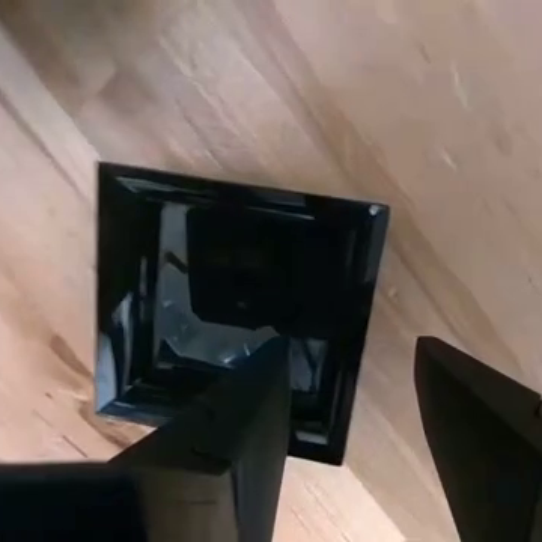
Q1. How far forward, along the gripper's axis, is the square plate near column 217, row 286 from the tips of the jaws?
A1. 1.4 centimeters

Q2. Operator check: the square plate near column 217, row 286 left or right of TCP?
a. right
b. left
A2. b

